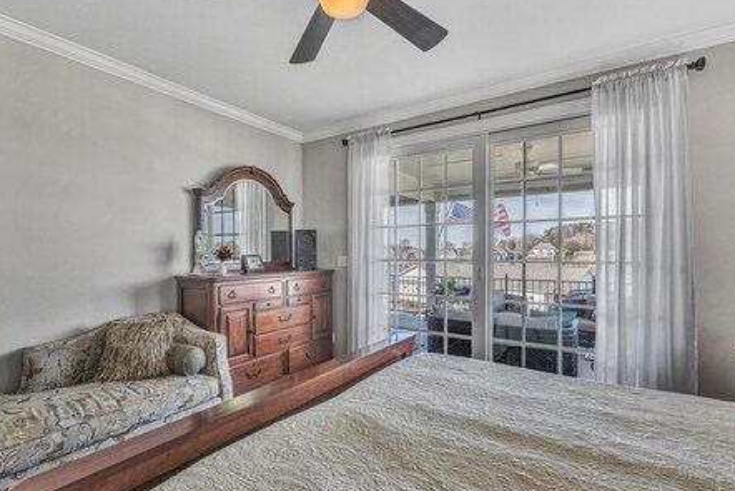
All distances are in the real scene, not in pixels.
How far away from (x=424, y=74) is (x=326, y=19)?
156 cm

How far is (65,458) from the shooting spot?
1782 millimetres

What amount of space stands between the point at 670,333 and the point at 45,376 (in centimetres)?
390

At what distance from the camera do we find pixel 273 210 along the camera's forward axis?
163 inches

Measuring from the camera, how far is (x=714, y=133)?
283cm

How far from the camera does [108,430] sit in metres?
1.96

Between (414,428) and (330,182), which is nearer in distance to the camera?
(414,428)

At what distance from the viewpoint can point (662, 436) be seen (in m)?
1.32

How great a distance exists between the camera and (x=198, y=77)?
3.13 meters

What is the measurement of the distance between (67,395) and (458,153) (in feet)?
11.2

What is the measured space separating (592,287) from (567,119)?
127 centimetres

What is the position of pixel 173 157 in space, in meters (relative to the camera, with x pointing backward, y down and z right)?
(-3.28, -0.71, -1.61)

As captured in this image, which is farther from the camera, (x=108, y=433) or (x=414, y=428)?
(x=108, y=433)

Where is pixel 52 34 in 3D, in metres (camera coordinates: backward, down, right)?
(-2.51, -1.32, -1.99)

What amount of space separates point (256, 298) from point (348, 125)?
205cm

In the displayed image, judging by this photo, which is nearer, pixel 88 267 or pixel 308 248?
pixel 88 267

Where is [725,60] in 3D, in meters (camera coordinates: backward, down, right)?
(-2.84, -1.11, 2.17)

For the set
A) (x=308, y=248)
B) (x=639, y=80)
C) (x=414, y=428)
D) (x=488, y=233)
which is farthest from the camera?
(x=308, y=248)

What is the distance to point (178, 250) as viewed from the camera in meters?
3.26

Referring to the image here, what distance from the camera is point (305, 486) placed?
3.03ft

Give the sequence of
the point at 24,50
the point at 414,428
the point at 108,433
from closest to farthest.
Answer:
the point at 414,428 < the point at 108,433 < the point at 24,50

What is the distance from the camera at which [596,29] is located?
2.75m

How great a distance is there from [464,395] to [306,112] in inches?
124
